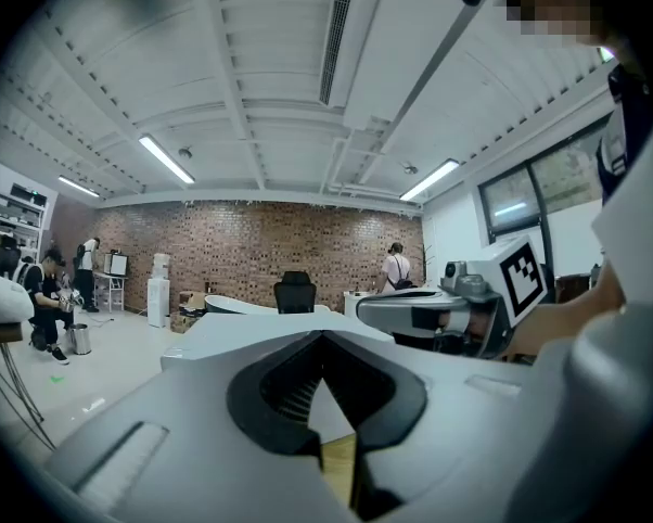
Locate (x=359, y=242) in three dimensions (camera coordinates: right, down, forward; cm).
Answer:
(65.0, -37.2, 316.0)

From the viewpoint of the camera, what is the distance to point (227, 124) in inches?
60.20

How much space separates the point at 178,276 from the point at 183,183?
6.234 feet

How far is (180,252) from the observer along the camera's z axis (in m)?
2.57

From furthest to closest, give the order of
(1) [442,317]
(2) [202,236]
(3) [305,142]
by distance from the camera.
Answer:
1. (2) [202,236]
2. (3) [305,142]
3. (1) [442,317]

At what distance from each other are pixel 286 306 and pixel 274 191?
2235 millimetres

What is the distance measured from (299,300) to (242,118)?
2257 millimetres

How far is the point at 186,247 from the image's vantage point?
2595mm

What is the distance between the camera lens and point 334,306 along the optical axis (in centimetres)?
296.6

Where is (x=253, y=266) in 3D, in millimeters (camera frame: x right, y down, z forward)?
(-1312, 96, 2798)

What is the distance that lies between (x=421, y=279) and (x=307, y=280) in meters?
2.64

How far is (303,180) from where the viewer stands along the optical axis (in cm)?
298.3

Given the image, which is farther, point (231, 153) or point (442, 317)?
point (231, 153)

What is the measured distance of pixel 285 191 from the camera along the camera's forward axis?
2969mm

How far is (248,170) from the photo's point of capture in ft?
8.52

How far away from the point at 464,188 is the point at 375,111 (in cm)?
225.3

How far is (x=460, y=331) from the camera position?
0.13 meters

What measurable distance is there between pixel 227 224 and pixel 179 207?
4.113 feet

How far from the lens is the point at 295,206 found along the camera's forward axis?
9.920 feet

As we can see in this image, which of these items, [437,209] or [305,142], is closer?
[305,142]

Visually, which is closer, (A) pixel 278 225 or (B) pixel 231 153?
(B) pixel 231 153

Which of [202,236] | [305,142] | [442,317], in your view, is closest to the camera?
[442,317]

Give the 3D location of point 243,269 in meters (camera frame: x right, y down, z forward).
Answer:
(-1.489, 0.157, 2.765)
